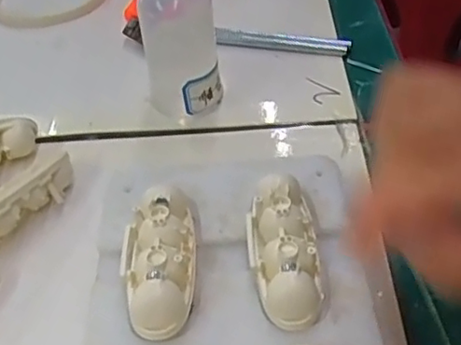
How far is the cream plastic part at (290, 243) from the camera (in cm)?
22.8
